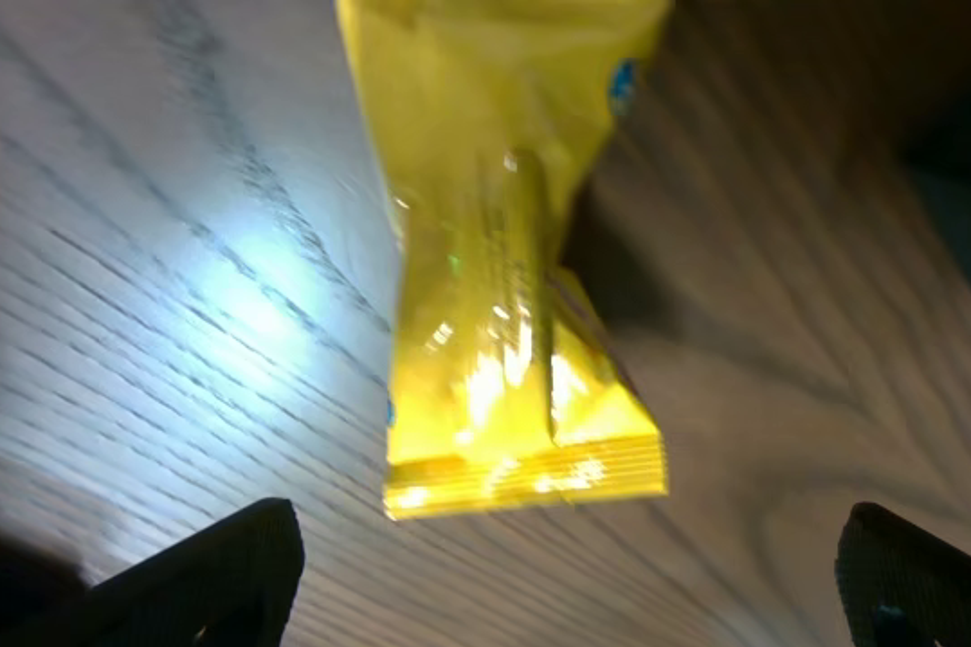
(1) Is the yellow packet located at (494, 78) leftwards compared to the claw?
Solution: yes
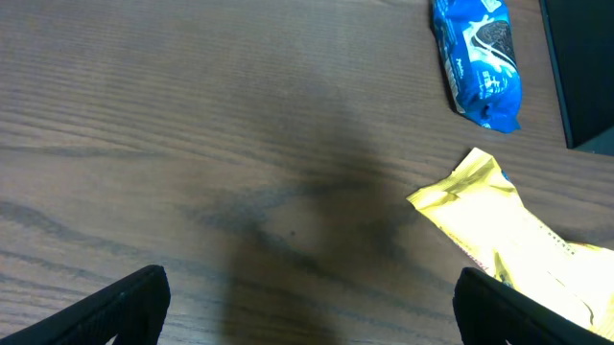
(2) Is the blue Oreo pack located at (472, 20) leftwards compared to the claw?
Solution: no
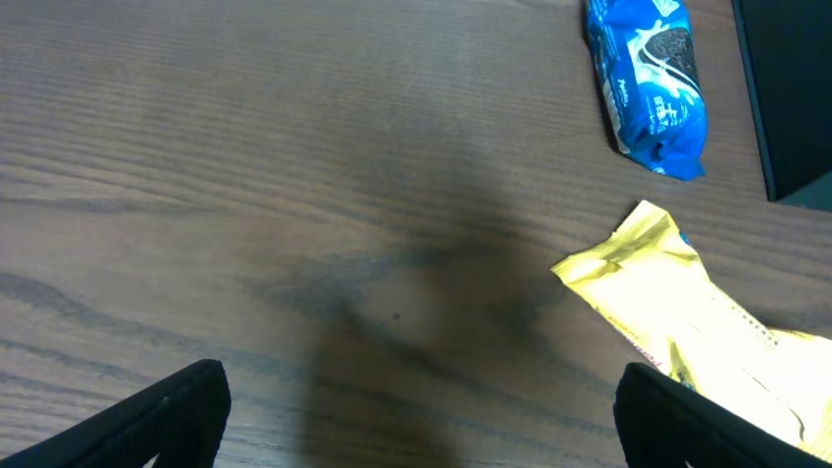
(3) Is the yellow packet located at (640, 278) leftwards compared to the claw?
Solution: no
